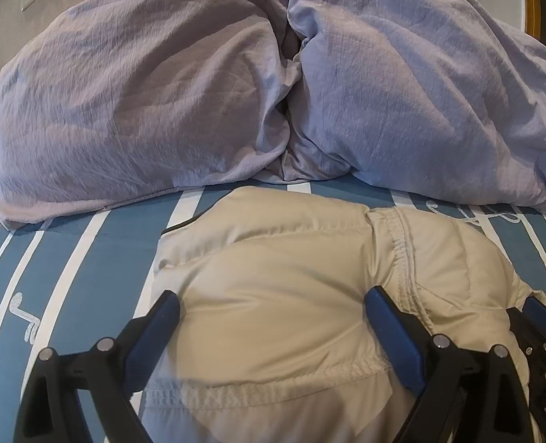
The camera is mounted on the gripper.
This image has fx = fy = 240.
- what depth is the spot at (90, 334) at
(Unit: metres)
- 0.161 metres.
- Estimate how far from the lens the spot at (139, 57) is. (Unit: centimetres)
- 18.0 centimetres.
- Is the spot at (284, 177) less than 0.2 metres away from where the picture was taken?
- Nope.
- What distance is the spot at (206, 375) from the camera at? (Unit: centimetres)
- 8.7 centimetres.
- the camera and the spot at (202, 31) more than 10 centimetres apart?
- Yep.
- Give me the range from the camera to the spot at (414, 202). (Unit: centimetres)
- 27.5 centimetres.
